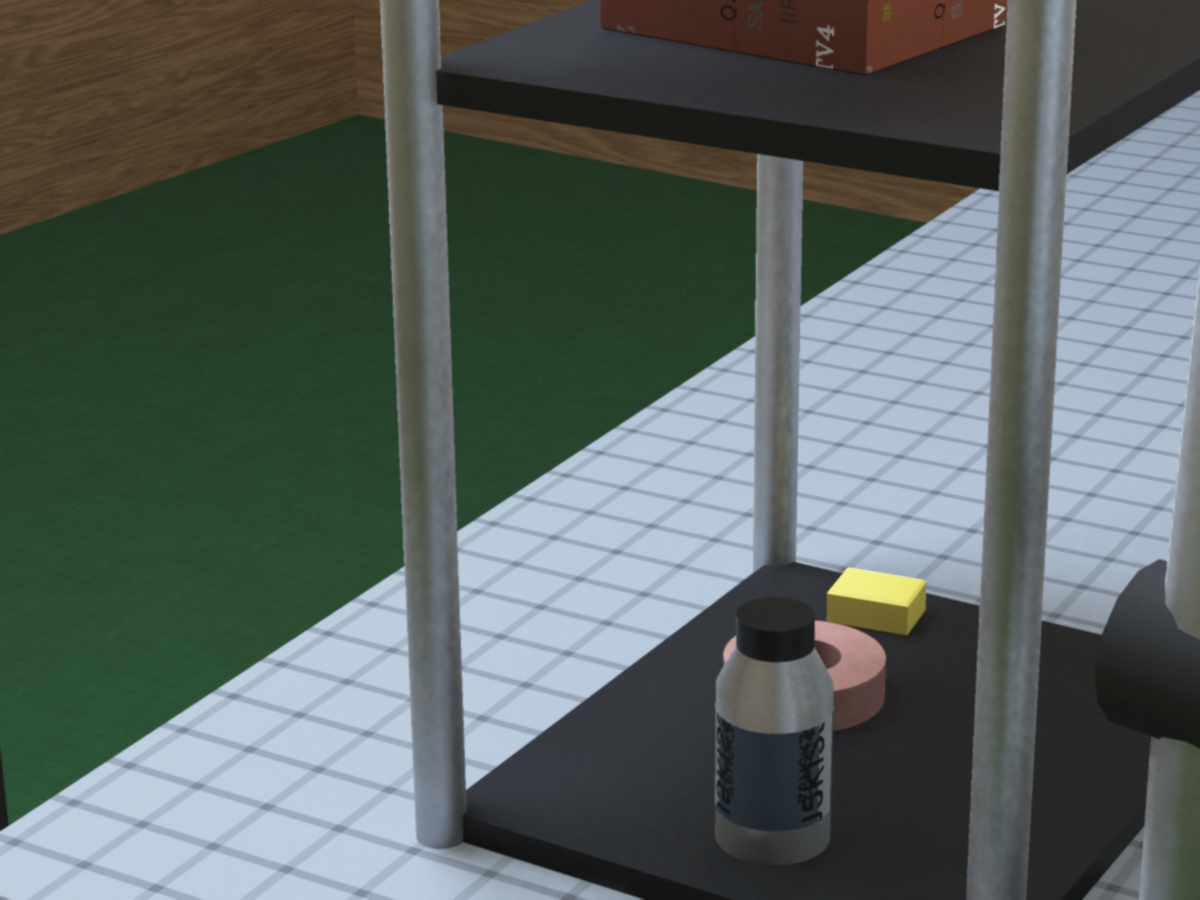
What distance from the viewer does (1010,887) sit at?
941mm

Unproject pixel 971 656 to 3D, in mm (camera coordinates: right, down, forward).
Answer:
(166, 92, 1205)

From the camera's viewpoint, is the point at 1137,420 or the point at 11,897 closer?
the point at 11,897

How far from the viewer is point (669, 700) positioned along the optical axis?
1169 millimetres

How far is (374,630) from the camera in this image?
1265 millimetres

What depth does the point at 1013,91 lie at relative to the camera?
837 mm

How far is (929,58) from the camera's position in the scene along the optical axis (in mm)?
972

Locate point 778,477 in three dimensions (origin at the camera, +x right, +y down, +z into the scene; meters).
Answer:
(0.085, 0.013, 1.279)

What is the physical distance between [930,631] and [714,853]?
0.723ft

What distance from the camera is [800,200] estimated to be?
1.233 meters

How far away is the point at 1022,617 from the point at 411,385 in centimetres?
24.9

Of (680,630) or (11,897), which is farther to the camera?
(680,630)

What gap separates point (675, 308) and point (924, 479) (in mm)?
3128

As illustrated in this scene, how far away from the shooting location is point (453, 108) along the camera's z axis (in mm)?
5556

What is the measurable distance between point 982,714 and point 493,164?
14.751 feet

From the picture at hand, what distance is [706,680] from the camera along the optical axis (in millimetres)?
1186

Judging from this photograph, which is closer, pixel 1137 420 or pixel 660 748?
pixel 660 748
